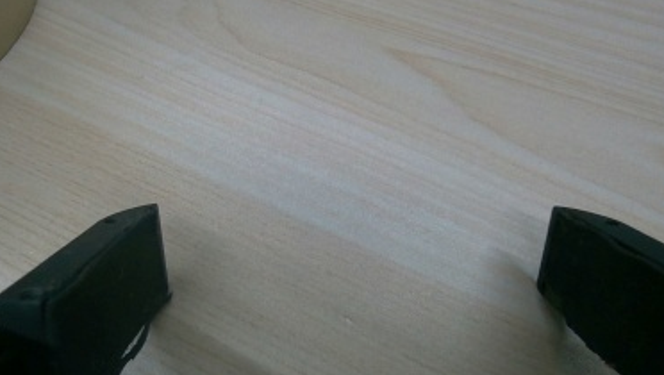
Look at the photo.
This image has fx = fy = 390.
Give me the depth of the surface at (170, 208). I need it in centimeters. 10.5
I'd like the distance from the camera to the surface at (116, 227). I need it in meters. 0.069
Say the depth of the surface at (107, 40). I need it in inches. 5.3
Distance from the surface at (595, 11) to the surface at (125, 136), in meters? 0.173
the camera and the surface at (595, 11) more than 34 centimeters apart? No.
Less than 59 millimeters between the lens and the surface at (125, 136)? No.
